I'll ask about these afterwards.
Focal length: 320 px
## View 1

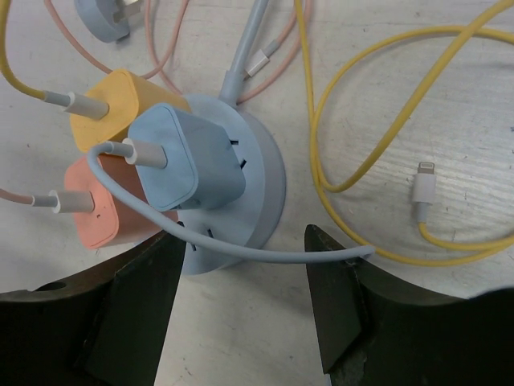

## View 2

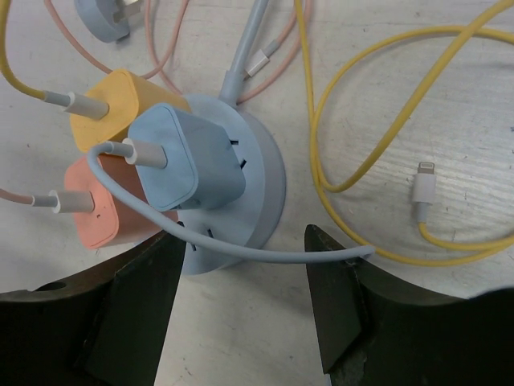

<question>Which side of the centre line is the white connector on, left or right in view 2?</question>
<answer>right</answer>
